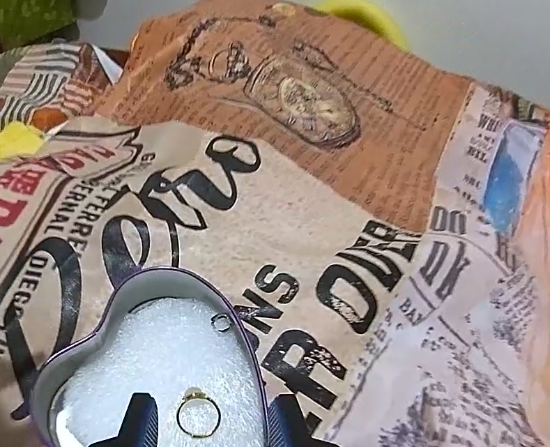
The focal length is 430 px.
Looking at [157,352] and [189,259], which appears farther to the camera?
[189,259]

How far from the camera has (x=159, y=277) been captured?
19.9cm

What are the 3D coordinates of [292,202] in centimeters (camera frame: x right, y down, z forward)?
(1.2, -1.4, 29.7)

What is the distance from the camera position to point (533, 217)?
17.35 inches

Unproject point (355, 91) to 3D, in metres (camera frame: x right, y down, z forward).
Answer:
(0.102, -0.165, 0.513)

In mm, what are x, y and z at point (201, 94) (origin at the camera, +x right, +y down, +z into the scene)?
(-66, -126, 399)

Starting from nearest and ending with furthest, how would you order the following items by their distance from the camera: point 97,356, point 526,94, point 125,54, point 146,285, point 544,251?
point 97,356, point 146,285, point 544,251, point 125,54, point 526,94

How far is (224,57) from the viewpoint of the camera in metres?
0.45

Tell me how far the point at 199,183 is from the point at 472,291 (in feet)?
0.68

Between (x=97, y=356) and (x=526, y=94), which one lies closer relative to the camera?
(x=97, y=356)

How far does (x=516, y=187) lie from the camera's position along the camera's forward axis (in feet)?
1.54

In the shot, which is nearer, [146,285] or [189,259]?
[146,285]

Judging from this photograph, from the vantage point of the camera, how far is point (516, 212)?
1.468ft

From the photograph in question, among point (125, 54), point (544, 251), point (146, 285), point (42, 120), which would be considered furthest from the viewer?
point (125, 54)

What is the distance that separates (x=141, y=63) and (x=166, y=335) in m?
0.38

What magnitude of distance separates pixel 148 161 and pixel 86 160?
52mm

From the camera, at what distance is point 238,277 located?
0.23m

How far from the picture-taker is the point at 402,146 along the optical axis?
1.557 ft

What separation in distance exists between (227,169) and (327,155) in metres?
0.12

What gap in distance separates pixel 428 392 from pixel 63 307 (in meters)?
0.20

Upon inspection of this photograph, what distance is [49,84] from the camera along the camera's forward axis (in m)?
0.80

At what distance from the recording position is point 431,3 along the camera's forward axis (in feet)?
3.40

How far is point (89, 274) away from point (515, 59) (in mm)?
1237
